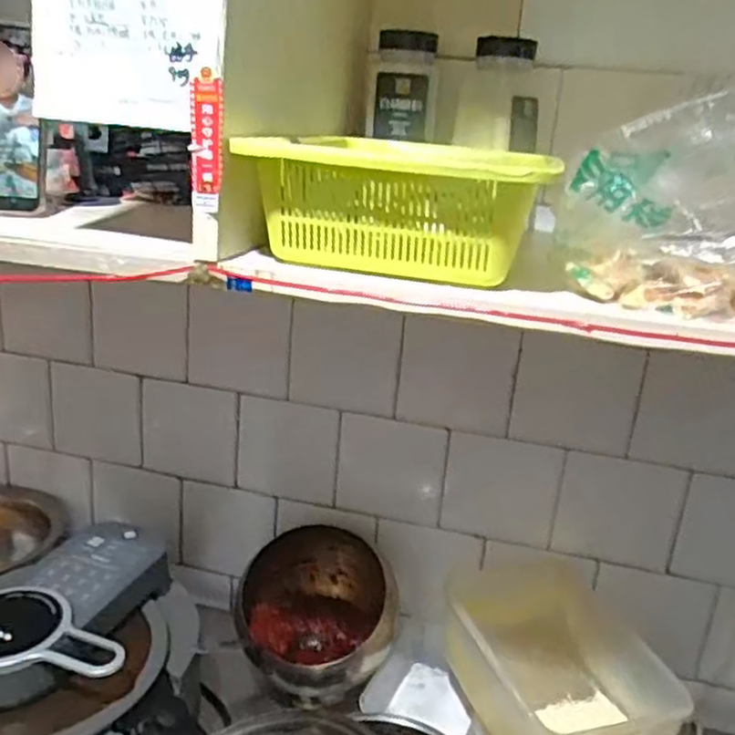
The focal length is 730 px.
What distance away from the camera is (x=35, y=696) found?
0.74 meters

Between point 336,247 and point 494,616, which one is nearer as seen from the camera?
point 336,247

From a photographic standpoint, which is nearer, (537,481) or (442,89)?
(442,89)

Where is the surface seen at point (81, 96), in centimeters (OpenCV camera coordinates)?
(-21.0, -19.9, 53.4)

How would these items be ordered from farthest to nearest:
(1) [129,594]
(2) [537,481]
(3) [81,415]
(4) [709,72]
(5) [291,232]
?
1. (3) [81,415]
2. (2) [537,481]
3. (1) [129,594]
4. (4) [709,72]
5. (5) [291,232]

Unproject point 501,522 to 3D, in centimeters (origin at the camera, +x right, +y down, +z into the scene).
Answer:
(18.7, 21.8, 102.0)

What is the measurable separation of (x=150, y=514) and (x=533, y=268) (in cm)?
76.1

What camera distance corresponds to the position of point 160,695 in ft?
2.47

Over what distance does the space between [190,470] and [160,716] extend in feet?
1.42

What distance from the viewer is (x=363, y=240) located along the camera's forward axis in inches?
21.61

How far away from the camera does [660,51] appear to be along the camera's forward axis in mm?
755

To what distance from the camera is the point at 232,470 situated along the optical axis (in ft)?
3.57

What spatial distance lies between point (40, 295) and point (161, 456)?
30.0 cm

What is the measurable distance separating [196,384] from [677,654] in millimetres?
781

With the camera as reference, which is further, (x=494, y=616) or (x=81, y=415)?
(x=81, y=415)

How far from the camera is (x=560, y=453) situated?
97.6 centimetres

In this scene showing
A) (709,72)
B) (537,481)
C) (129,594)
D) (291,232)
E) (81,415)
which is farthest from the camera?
(81,415)

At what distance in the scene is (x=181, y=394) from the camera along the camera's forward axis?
107.7 centimetres

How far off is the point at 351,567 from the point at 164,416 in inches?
14.32

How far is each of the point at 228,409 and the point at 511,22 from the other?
62.7 centimetres

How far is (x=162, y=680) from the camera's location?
0.77m

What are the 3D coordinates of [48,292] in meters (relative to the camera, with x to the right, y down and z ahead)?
(-0.470, -0.111, 1.073)

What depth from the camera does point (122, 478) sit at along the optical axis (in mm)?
1144
